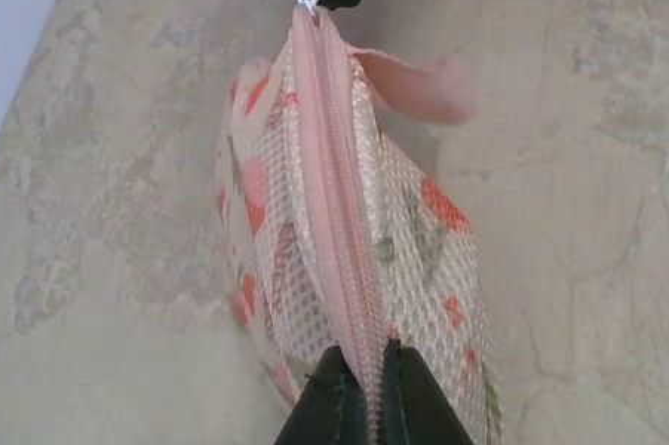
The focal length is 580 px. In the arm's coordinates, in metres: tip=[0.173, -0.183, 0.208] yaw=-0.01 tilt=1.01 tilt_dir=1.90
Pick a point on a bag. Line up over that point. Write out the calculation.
Bag: pixel (322, 205)
Where the gripper would land: (593, 436)
Gap right in the image ≈ -0.002 m
Gap up in the image ≈ 0.026 m
Image right, in the arm's axes = (cos(yaw), sin(yaw)) = (cos(-0.01), sin(-0.01)) = (1.000, -0.010)
Image up, in the arm's axes = (-sin(yaw), cos(yaw)) = (0.010, 1.000)
Move = gap right × image right + gap up × image up = -0.002 × (1.000, -0.010) + 0.026 × (0.010, 1.000) = (-0.002, 0.026) m
New position = tip + move = (0.173, -0.183) + (-0.002, 0.026) = (0.171, -0.157) m
Length of the move = √((-0.002)² + 0.026²) = 0.026 m
Already lined up (within 0.02 m)? 0.026 ≥ 0.02, so no
